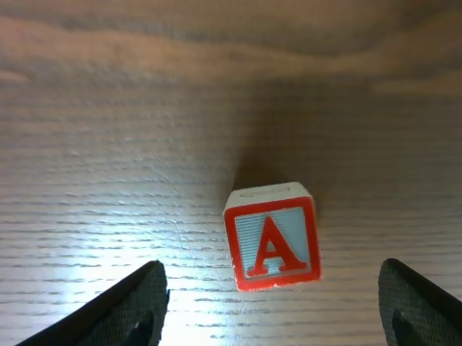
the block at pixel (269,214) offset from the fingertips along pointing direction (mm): 15
